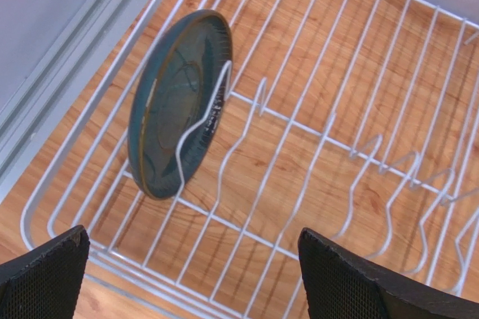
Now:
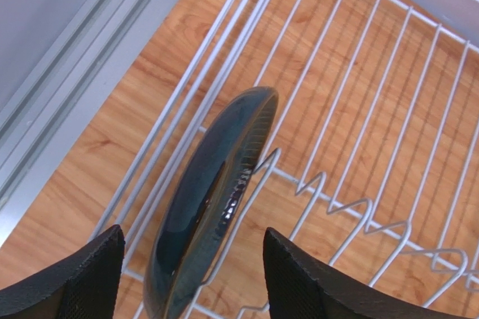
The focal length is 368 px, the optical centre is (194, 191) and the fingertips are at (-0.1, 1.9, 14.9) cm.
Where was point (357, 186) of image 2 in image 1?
[319, 116]
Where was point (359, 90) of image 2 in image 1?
[318, 40]
